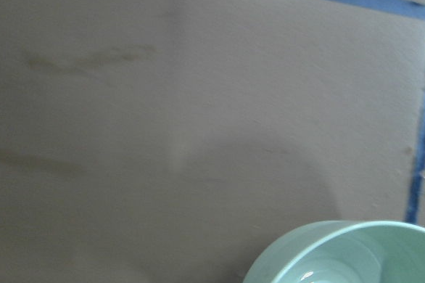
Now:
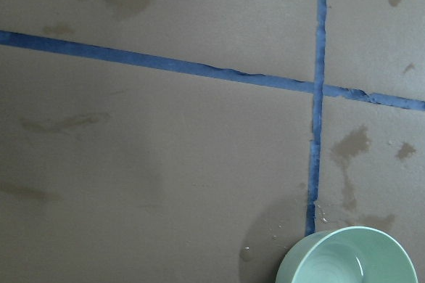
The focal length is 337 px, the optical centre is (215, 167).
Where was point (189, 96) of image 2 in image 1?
[267, 22]
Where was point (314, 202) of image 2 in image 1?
[420, 173]
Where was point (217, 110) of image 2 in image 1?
[304, 44]
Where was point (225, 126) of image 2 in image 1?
[314, 68]
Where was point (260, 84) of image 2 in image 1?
[365, 5]
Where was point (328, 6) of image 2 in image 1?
out of view
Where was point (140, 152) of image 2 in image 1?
[198, 105]
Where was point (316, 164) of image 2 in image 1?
out of view
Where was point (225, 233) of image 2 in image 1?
[307, 215]
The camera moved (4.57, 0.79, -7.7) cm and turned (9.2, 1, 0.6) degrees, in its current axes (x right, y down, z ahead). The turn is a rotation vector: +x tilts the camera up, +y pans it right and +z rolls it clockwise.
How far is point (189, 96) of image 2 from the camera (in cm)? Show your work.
Same point in image 1: (267, 22)
Lens distortion: small
Without the rotation = (267, 22) rotated by (-9.2, -1, -0.6) degrees = (257, 82)
Shift in x = 257 − 189 = 68 px
Pixels from centre = 257 − 215 = 42 px
Depth = (focal length × move right − pixels from centre × move ahead) / shift = (337 × 4.57 − 42 × (-7.7)) / 68 = (1540.09 − (-323.4)) / 68 = 1863.49 / 68 = 27.4 cm
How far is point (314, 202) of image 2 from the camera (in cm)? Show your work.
Same point in image 1: (420, 173)
Lens distortion: small
Without the rotation = (420, 173) rotated by (-9.2, -1, -0.6) degrees = (415, 225)
Shift in x = 415 − 314 = 101 px
Pixels from centre = 415 − 215 = 200 px
Depth = (focal length × move right − pixels from centre × move ahead) / shift = (337 × 4.57 − 200 × (-7.7)) / 101 = (1540.09 − (-1540)) / 101 = 3080.09 / 101 = 30.5 cm
